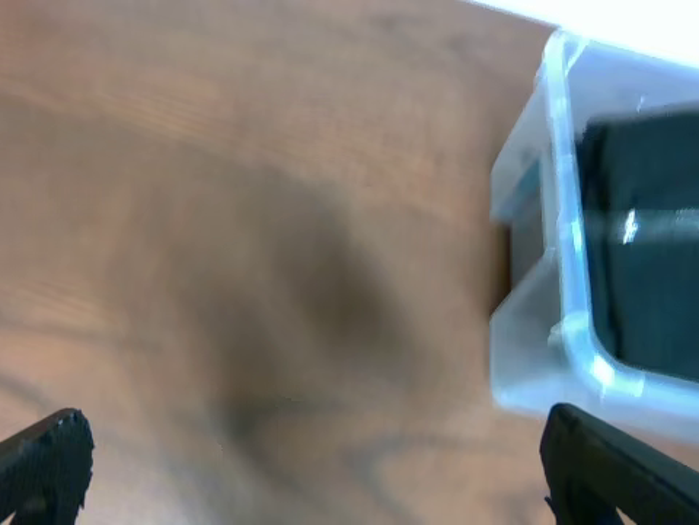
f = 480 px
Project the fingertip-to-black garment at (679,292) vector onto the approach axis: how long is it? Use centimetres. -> 15.5 centimetres forward.
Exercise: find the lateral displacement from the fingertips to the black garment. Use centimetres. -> Something like 20.6 centimetres right.
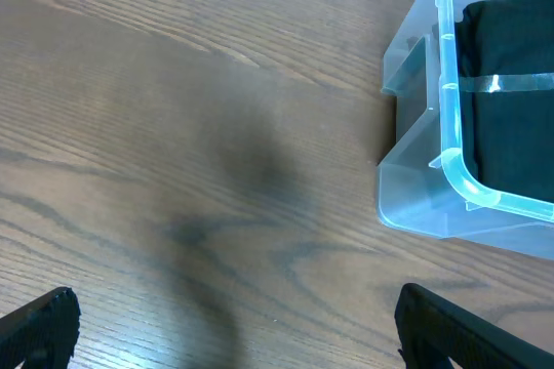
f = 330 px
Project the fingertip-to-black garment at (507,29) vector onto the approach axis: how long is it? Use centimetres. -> 20.7 centimetres forward.
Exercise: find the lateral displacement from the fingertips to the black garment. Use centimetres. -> Something like 21.1 centimetres right.
